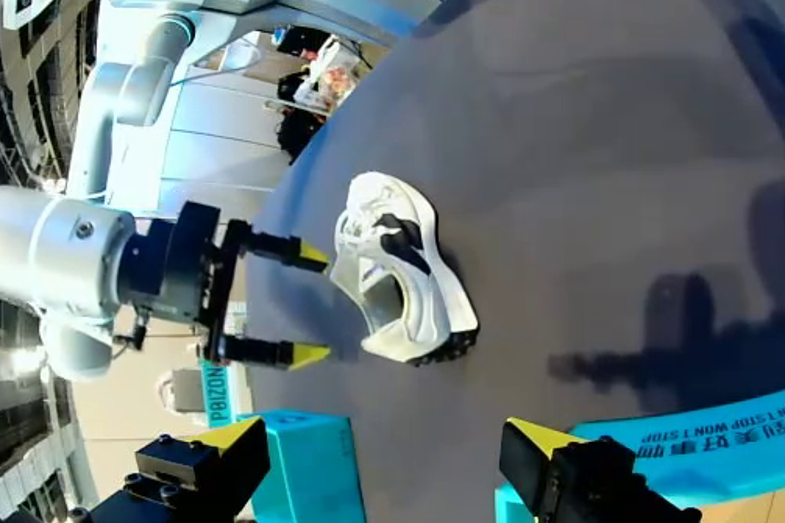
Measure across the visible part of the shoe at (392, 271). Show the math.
Real size: about 12.1 cm
Opposite edges: (343, 291), (439, 253)
Size in the image = sqrt((439 - 343)^2 + (291 - 253)^2) = 103 px
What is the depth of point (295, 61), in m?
2.46
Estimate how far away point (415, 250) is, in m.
0.38
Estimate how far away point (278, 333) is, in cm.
86.4
